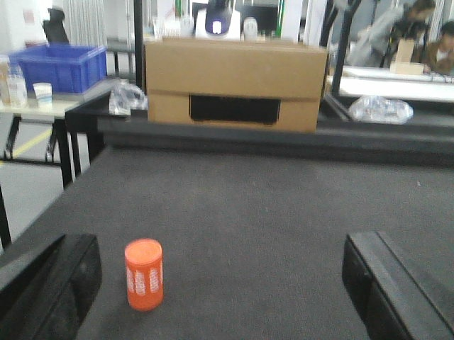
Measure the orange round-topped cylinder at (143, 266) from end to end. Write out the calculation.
True span ≈ 9.2 cm
Edge pixels: (143, 239), (145, 310)
Span in pixels = √((145 − 143)² + (310 − 239)²) = 71 px
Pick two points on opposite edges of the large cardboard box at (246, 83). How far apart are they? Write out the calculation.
True span ≈ 45.9 cm
Edge pixels: (147, 77), (322, 88)
Span in pixels = √((322 − 147)² + (88 − 77)²) = 175 px
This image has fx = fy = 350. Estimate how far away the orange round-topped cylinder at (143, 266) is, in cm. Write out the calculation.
Depth = focal length × true span / span in pixels = 350 × 9.2 / 71 = 45.4 cm
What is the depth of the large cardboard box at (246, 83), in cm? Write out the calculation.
Depth = focal length × true span / span in pixels = 350 × 45.9 / 175 = 91.8 cm
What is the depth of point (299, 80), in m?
0.918
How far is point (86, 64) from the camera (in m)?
1.616
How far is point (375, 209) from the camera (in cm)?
73.6
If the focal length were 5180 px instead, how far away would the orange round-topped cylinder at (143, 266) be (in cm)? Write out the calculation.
Depth = focal length × true span / span in pixels = 5180 × 9.2 / 71 = 671.2 cm
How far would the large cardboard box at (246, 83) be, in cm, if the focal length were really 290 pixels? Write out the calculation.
Depth = focal length × true span / span in pixels = 290 × 45.9 / 175 = 76.1 cm
